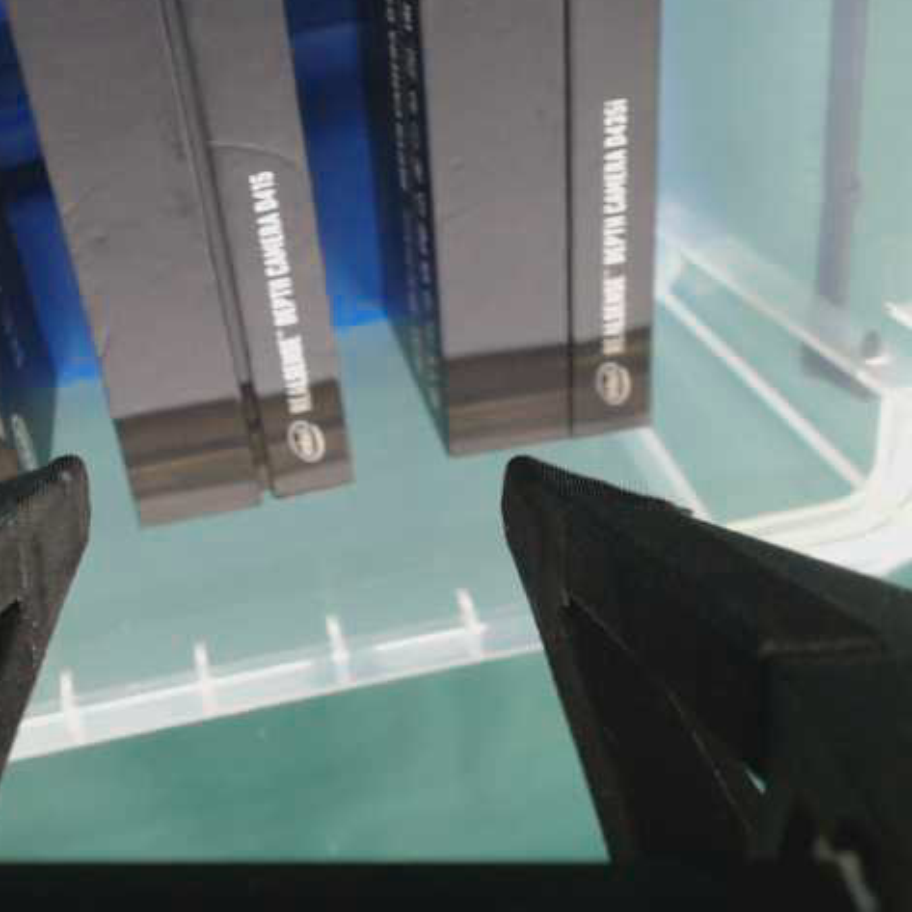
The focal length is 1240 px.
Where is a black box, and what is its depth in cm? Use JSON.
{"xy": [614, 20], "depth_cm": 26.3}
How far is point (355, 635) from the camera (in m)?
0.276
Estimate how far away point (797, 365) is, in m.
0.320
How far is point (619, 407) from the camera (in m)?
0.309
